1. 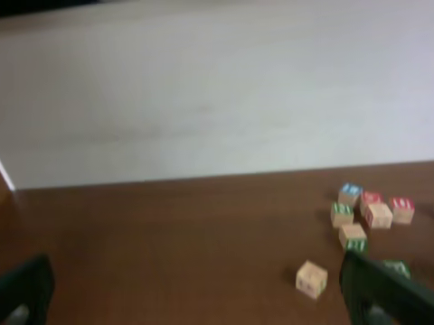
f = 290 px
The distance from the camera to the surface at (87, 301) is 42.7 cm.
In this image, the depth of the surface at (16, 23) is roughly 53.9 cm.
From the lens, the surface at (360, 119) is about 63.4 cm away.
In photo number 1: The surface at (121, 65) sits 57.8 cm from the camera.
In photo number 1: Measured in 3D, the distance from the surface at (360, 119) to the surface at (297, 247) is 32.2 cm.
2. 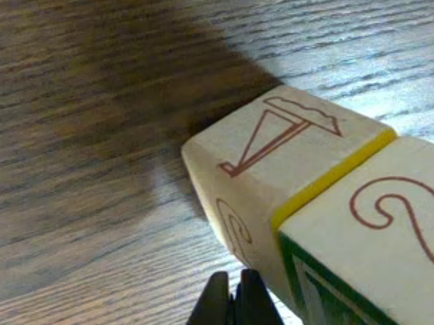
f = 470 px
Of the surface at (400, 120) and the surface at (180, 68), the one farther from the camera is the surface at (400, 120).
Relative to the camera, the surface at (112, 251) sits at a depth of 10.7 cm.
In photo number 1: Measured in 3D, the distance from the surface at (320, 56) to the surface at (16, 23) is 58.7 cm.
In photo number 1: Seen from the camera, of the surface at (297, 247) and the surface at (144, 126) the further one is the surface at (144, 126).
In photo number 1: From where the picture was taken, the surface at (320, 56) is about 56.9 cm away.
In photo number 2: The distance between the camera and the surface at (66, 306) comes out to 10.9 cm.
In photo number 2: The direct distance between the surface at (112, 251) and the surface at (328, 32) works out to 7.0 cm.
